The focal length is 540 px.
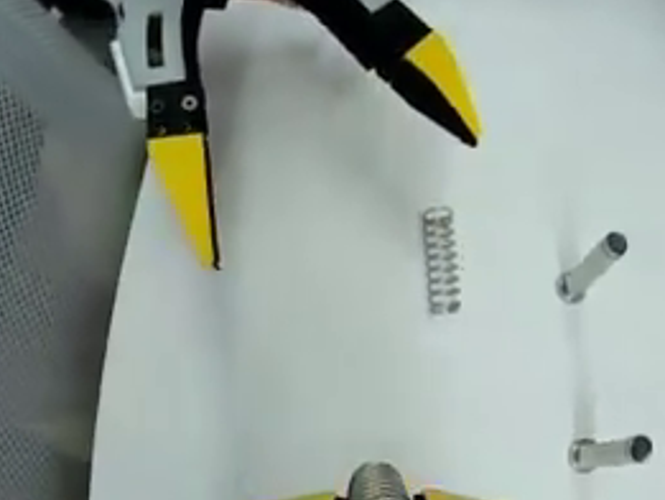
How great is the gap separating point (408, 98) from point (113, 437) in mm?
210

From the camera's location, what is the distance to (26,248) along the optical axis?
252mm

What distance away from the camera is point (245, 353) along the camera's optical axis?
25.2cm

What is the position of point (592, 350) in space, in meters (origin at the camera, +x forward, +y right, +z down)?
(0.243, 0.129, 0.050)

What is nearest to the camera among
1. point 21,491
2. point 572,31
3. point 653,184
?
point 21,491

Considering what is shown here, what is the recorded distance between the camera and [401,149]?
29.4 centimetres

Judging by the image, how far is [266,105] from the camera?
31.0 centimetres

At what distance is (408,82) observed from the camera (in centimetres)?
21.6

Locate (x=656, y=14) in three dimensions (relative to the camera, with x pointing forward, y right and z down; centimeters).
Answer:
(34.0, 25.1, -18.8)

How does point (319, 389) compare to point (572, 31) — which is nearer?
point (319, 389)

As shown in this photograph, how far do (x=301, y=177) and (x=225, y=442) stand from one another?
142 mm

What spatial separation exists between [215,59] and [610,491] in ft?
1.101

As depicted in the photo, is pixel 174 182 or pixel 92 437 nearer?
pixel 174 182

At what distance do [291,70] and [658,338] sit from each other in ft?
0.862

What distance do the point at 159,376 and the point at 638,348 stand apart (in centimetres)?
24.2

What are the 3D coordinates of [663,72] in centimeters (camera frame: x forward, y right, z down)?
(31.5, 23.1, -12.7)

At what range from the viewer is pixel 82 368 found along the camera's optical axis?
11.16 inches

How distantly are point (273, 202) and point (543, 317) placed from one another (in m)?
0.151

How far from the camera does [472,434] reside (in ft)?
0.761

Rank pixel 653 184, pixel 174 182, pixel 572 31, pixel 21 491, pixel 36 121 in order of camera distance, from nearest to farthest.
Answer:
pixel 174 182 < pixel 21 491 < pixel 36 121 < pixel 653 184 < pixel 572 31

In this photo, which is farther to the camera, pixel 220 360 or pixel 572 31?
pixel 572 31

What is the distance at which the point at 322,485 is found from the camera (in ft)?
0.743

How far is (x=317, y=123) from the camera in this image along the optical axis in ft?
0.995
